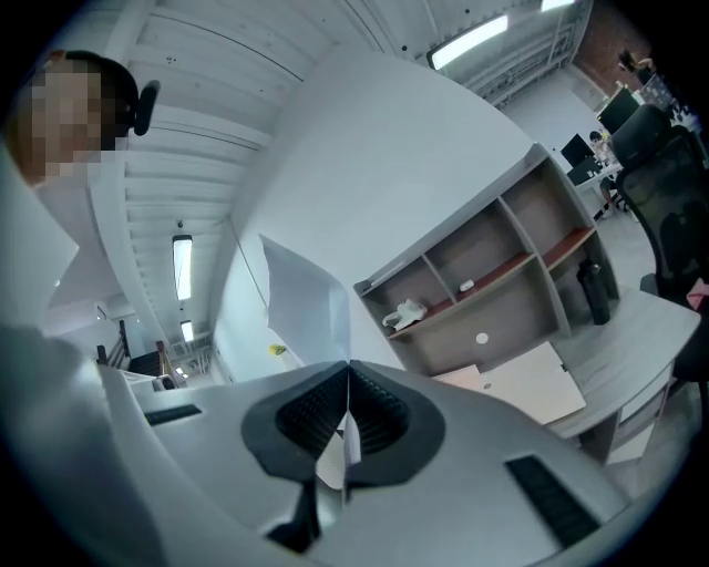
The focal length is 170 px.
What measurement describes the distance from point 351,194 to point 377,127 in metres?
0.372

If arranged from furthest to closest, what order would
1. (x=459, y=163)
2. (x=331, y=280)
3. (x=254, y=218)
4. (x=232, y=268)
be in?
1. (x=232, y=268)
2. (x=254, y=218)
3. (x=459, y=163)
4. (x=331, y=280)

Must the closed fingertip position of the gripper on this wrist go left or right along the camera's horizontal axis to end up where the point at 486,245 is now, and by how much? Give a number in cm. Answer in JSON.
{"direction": "right", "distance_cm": 51.7}

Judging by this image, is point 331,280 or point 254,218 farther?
point 254,218

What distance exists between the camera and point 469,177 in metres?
0.513

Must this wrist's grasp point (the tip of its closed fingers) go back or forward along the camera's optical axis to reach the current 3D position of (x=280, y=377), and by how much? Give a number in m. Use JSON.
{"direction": "back", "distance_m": 0.031}

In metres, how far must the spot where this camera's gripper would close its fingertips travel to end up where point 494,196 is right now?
0.637

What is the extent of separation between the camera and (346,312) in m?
0.121

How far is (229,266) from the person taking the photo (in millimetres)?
1846

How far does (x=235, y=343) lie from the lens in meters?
2.324

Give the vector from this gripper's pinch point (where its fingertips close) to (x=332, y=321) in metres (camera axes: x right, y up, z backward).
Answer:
(-0.008, 0.021, -0.020)

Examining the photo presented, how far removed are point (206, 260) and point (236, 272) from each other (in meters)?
0.850

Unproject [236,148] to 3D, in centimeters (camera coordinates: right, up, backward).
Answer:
(-106.3, 121.1, -111.3)

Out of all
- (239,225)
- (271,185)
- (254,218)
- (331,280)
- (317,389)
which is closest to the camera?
(317,389)

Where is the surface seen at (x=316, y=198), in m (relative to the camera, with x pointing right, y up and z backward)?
(-0.215, 0.489, -0.930)

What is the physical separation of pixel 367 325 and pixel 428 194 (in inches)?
27.12

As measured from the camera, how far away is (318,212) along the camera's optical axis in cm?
93.8

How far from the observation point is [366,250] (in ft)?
2.677

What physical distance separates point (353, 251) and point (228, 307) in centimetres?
231.9

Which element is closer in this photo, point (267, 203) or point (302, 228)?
point (302, 228)

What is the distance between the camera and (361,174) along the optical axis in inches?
29.66

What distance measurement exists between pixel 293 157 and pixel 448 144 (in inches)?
38.67

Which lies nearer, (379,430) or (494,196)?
(379,430)

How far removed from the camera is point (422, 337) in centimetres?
72.3

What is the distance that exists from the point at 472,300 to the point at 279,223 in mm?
1274

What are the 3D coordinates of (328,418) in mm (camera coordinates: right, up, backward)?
(-14, -79, -80)

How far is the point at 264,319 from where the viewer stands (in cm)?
153.1
